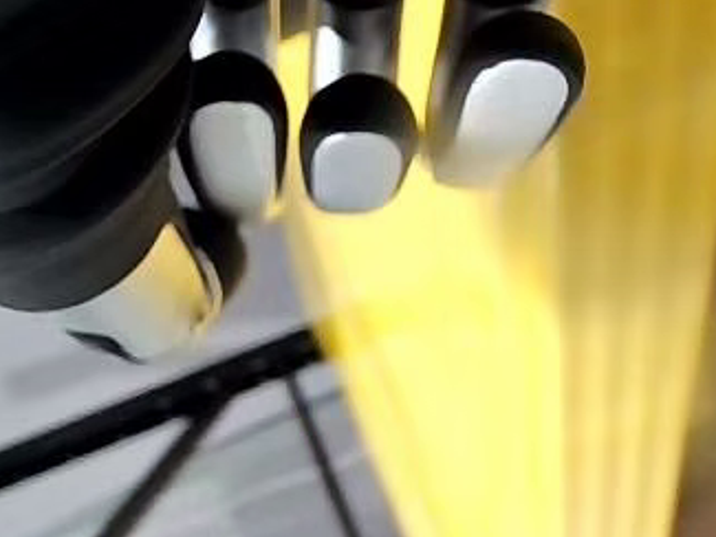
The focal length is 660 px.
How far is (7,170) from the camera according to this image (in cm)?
5.2

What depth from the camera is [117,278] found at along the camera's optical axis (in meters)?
0.08

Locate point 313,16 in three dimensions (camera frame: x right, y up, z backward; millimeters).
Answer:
(-8, 46, -117)

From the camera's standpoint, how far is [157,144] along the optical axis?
0.233ft

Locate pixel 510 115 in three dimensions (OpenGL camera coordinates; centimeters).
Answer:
(2.4, 2.5, -11.2)

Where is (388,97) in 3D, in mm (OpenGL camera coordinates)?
(5, 30, -116)

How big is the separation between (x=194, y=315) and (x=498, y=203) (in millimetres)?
119

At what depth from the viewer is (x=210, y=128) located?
0.10m

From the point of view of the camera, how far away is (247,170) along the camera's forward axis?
112 millimetres

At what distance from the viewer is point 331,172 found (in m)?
0.12

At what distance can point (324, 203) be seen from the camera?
124 mm

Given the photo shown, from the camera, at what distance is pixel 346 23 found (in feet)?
0.37

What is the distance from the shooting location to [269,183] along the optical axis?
117 millimetres
